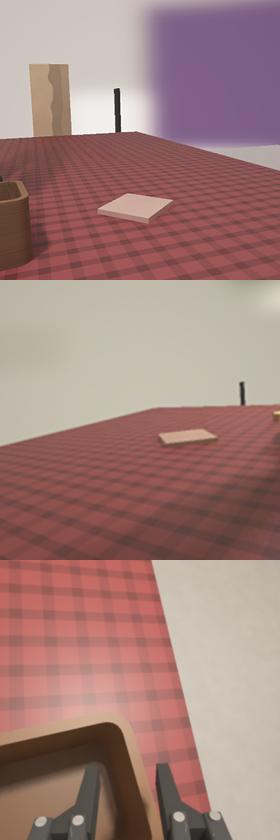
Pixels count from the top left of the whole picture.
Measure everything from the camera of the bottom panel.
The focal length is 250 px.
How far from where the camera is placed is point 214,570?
1.63 m

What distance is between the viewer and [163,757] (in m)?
0.27

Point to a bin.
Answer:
(43,782)

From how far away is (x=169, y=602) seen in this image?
1.42 m

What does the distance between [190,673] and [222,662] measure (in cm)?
22.3

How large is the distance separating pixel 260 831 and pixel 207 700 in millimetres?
630

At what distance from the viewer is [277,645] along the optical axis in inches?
60.98

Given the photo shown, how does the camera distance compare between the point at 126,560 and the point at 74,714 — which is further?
the point at 126,560

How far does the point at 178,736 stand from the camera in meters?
0.28

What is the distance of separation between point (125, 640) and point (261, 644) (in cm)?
144.5

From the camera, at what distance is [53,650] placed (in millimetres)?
273

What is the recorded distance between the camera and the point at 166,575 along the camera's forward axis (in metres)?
1.49

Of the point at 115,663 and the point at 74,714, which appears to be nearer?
the point at 74,714

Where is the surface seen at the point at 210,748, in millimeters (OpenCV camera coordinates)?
(332, 228, 1163)

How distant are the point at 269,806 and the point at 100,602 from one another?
1.22m

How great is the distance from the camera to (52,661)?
0.880 feet

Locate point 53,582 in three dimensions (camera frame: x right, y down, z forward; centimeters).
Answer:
(-10.8, -14.7, 30.6)
